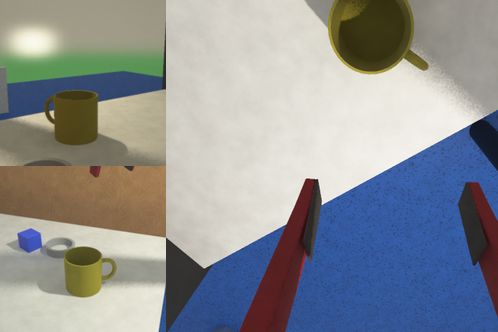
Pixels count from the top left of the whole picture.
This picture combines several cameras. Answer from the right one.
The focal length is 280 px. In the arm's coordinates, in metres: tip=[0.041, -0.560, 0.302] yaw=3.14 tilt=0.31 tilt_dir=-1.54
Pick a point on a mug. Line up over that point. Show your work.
Mug: pixel (373, 35)
Where the gripper would land: (383, 82)
Gap right in the picture: about -0.016 m
Gap up in the picture: about 0.062 m
Picture right, in the arm's axes = (cos(yaw), sin(yaw)) = (cos(3.14), sin(3.14)) = (-1.000, 0.002)
Picture up, in the arm's axes = (-sin(yaw), cos(yaw)) = (-0.002, -1.000)
Move = gap right * picture right + gap up * picture up = -0.016 * (-1.000, 0.002) + 0.062 * (-0.002, -1.000) = (0.016, -0.062) m
New position = tip + move = (0.041, -0.560) + (0.016, -0.062) = (0.057, -0.622) m
Distance to move = sqrt(0.016^2 + (-0.062)^2) = 0.064 m
Lined up before the move (within 0.02 m)? 0.064 >= 0.02, so no
